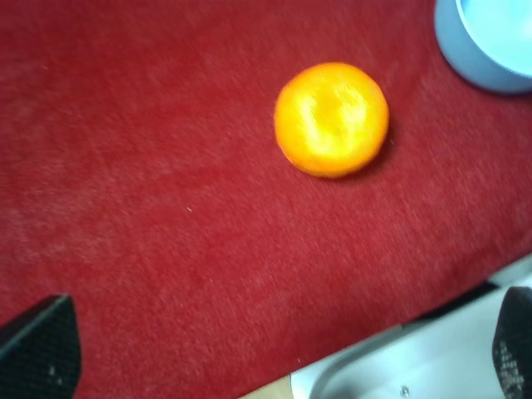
how far r the fingers from the bowl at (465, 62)
Use inches. A rough figure will do.
11
How much farther forward along the gripper's axis is the fruit than the fingertips, in inches? A rough figure will do.
8
Is the gripper pointing at the fruit tightly enough, meaning within 0.62 inches?
no
